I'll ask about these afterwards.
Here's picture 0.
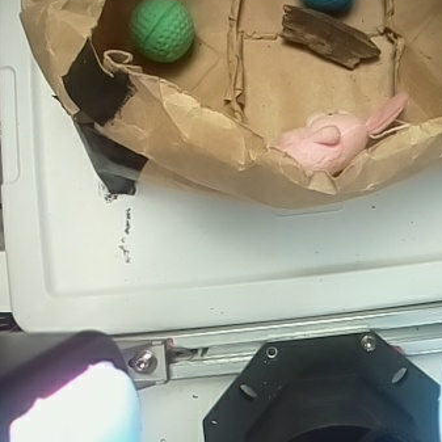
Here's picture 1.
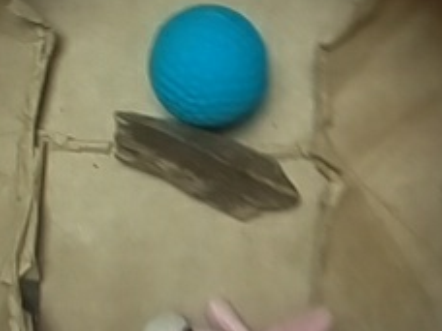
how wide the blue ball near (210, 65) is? 3.9 centimetres
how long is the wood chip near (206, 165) 6.9 centimetres
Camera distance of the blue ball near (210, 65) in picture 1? 20.1 centimetres
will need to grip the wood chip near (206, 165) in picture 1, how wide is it 2.4 centimetres
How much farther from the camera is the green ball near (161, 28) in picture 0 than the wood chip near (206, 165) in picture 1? 3.5 centimetres
